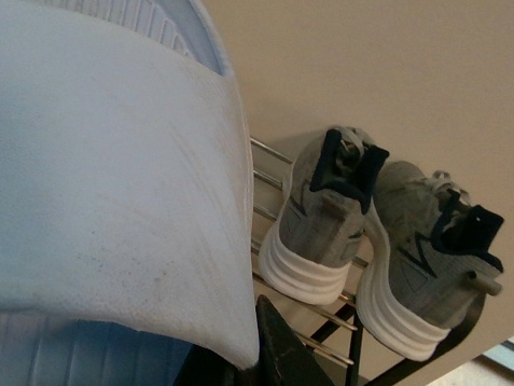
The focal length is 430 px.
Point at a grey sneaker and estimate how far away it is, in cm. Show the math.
Pixel: (309, 247)
Edge pixels: (284, 199), (363, 227)
Size in the image = √((363 − 284)² + (227 − 199)²) = 84 px
Real size ≈ 7.2 cm
Depth = focal length × real size / size in the image = 430 × 7.2 / 84 = 36.9 cm
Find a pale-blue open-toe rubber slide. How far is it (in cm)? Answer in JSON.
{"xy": [58, 160], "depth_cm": 6.8}
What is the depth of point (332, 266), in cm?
35.4
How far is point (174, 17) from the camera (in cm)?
11.3
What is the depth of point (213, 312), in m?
0.07
